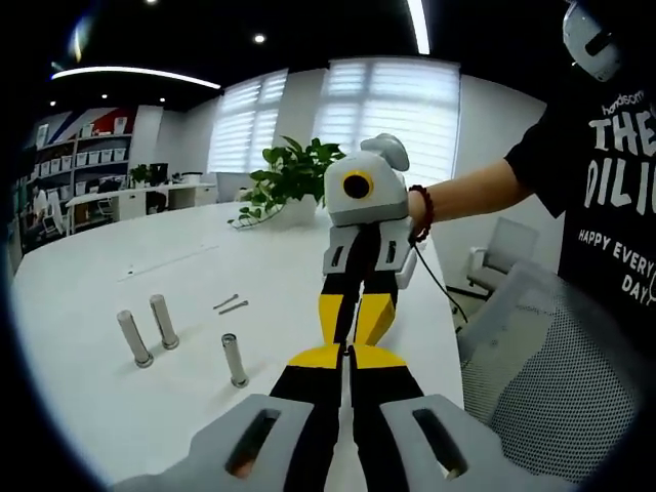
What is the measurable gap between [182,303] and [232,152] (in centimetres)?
392.3

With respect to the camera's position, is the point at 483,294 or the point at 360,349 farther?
the point at 483,294

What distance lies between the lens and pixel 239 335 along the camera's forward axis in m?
0.237

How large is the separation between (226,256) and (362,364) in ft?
1.529

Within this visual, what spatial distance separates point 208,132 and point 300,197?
4441 mm

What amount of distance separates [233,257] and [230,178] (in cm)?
139.5

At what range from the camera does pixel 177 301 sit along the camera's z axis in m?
0.261

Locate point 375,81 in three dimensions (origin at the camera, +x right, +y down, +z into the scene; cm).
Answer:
(44.0, -212.0, 211.6)

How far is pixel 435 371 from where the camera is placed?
22.2 cm

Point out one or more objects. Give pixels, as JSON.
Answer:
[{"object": "dark printed shirt", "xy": [615, 195]}]

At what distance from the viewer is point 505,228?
163.8 centimetres

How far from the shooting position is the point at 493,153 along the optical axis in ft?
5.893

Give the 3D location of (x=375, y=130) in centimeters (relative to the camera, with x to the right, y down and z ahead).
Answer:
(41.2, -140.1, 227.6)

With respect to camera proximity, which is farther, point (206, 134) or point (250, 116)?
point (206, 134)

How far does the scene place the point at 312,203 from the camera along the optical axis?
83.9 centimetres

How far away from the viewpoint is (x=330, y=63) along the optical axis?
7.376 ft

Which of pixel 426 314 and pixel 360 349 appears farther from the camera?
pixel 426 314

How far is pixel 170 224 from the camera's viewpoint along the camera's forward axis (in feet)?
2.008
